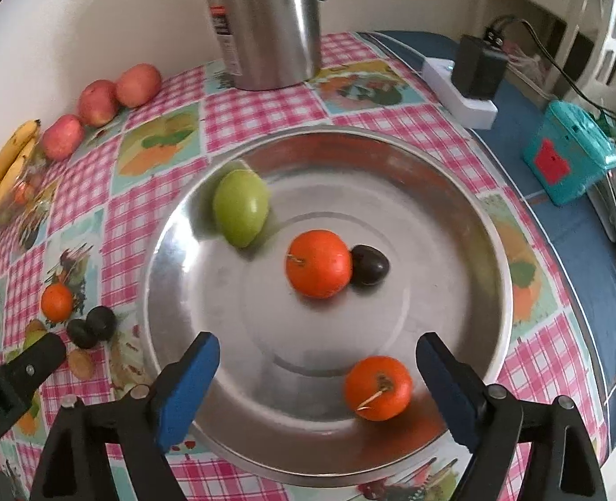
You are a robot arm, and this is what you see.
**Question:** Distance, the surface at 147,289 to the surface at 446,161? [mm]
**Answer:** 258 mm

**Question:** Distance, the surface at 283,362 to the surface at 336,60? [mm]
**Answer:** 370 mm

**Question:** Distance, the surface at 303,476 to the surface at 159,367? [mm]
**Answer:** 98 mm

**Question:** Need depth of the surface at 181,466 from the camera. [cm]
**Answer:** 12.8 cm

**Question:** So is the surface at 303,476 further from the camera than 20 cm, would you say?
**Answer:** no

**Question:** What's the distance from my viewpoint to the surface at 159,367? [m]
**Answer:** 0.130 m

